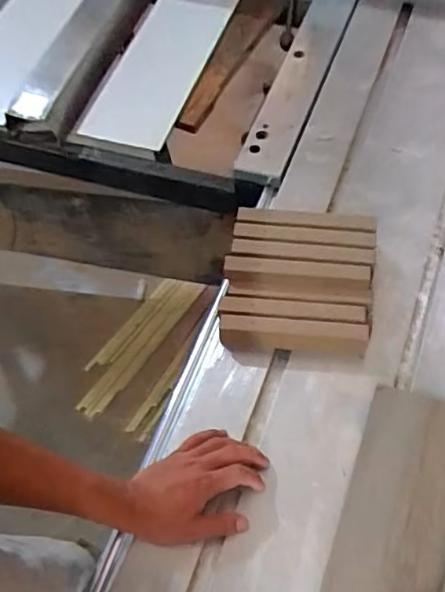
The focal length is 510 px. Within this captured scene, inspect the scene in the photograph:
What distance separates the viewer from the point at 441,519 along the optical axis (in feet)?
1.476

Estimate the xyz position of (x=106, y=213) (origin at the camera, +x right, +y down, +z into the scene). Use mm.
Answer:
(-294, -177, 1511)

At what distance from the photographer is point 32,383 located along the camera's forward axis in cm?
170.3

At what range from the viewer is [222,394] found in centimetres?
59.9

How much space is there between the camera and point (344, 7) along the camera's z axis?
1.015 meters

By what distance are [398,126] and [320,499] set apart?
568 mm

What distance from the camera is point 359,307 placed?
1.994 ft

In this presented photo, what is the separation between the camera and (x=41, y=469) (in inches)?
17.41

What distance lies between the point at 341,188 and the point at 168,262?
84.9cm

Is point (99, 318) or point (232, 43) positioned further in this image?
point (99, 318)

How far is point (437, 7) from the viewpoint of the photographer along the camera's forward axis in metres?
0.958

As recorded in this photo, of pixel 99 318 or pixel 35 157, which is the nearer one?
pixel 35 157

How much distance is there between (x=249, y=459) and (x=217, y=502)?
56 mm

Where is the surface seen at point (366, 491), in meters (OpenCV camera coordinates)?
(0.151, 0.208, 0.487)

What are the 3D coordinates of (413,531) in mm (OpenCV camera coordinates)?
(192, 236, 447)

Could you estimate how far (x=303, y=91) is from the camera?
0.891m

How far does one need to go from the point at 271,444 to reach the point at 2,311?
1.484 m

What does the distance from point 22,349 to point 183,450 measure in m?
1.349

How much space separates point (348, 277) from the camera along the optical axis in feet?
2.047

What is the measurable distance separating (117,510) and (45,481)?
0.238 ft
